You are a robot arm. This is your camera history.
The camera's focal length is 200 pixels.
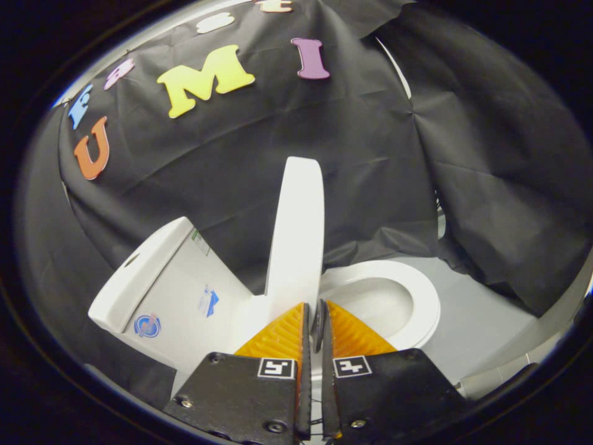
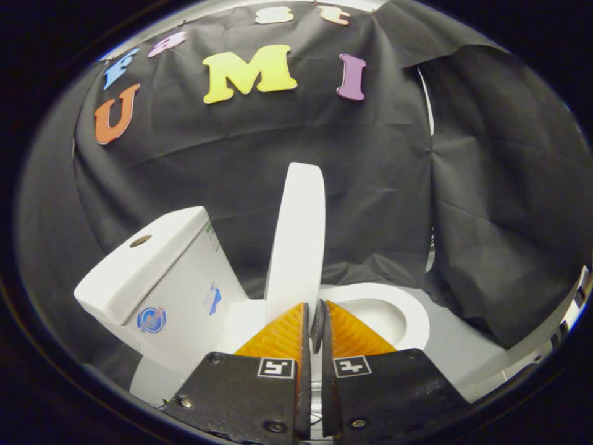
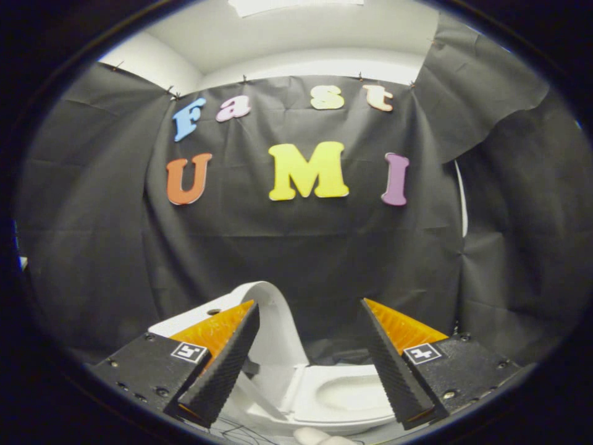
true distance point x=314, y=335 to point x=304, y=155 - 45 in
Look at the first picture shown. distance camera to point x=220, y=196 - 34 in
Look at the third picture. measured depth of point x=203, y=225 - 39 in
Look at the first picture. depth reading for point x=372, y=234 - 41 in
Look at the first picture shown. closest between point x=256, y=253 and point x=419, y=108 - Point x=419, y=108
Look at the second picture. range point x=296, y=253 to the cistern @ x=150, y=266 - 8 in
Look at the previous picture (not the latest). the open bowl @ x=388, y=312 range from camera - 17 in
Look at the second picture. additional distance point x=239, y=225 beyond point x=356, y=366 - 35 in
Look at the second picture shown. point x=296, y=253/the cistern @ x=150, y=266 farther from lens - The cistern @ x=150, y=266
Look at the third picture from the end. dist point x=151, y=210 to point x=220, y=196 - 15 in
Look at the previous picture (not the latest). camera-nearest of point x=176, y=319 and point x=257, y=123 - Point x=176, y=319
